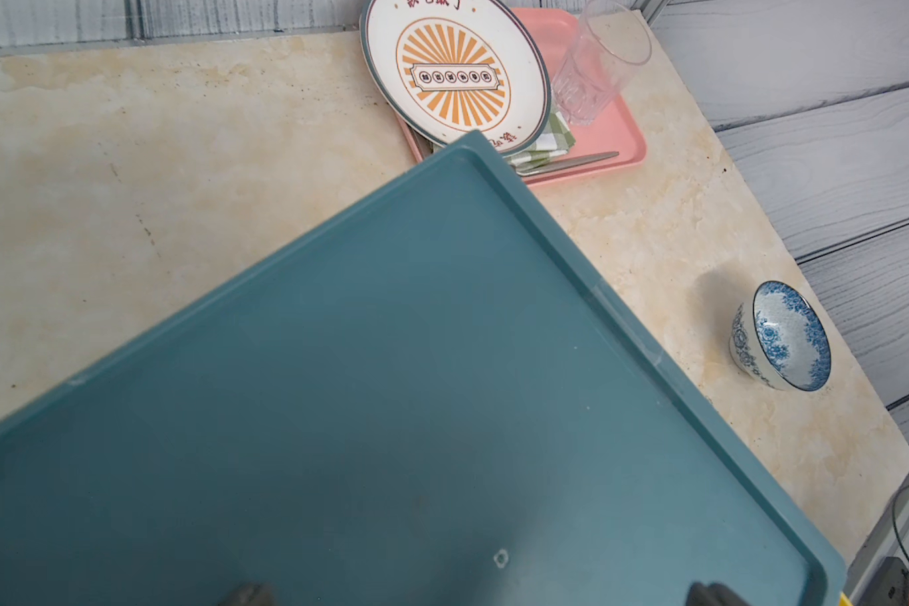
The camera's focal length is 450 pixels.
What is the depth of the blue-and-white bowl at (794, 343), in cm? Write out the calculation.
Actual size ≈ 12.1 cm
Edge pixels: (742, 304), (826, 382)
Apparent size = √((826 - 742)² + (382 - 304)²) = 115 px
Distance = focal length · actual size / apparent size = 450 · 12.1 / 115 = 47.3 cm
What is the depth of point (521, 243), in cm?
15.0
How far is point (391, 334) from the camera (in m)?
0.125
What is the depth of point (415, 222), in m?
0.138
